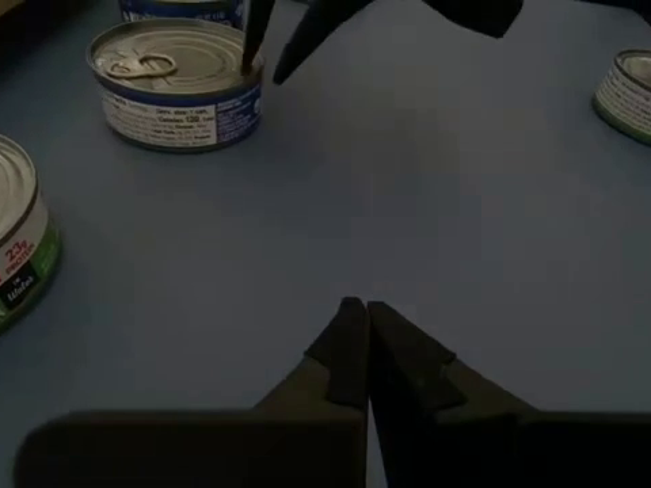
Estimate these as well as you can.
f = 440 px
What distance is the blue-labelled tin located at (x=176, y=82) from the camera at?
Approximately 0.208 m.
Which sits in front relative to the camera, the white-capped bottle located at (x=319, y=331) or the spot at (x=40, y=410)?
No white-capped bottle in view, so I can't say.
